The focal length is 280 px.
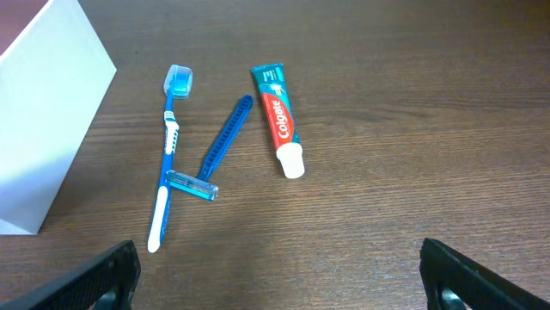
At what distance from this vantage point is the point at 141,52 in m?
0.34

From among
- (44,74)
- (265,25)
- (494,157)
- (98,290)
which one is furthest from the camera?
(265,25)

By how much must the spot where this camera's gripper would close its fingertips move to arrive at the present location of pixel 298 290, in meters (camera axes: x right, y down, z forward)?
(0.018, 0.057, 0.091)

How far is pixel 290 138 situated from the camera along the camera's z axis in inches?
9.12

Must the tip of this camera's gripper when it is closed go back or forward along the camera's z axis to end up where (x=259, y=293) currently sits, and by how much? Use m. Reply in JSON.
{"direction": "forward", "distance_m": 0.091}

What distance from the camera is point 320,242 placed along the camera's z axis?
0.20 m

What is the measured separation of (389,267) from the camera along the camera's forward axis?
19.4 centimetres

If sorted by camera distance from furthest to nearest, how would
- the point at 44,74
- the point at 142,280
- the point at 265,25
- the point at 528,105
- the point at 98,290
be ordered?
the point at 265,25 → the point at 528,105 → the point at 44,74 → the point at 142,280 → the point at 98,290

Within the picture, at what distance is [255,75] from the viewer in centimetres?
29.9

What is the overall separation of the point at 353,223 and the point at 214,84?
200mm

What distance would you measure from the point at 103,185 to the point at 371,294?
0.22 meters

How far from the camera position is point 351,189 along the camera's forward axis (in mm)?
229

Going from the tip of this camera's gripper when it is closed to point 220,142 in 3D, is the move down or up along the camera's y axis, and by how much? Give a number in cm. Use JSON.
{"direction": "up", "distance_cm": 4.5}

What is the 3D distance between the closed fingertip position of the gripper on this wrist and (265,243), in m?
0.11

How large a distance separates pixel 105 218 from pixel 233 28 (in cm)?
27.1

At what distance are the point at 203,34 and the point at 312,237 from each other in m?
0.29

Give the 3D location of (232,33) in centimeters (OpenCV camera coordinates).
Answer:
(-5.2, -15.5, 35.8)

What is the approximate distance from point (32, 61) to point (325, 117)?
24.0cm

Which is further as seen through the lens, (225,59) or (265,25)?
(265,25)

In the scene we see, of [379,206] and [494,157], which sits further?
[494,157]

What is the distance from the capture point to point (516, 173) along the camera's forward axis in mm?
236

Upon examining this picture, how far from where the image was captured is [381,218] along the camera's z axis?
215 millimetres

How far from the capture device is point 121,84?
0.30 meters

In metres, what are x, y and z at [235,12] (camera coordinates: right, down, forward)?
(-0.052, -0.197, 0.387)

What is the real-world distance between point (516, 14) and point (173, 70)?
458mm

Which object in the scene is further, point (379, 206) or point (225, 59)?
point (225, 59)

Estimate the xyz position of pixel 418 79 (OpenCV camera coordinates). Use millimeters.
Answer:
(161, -81, 304)
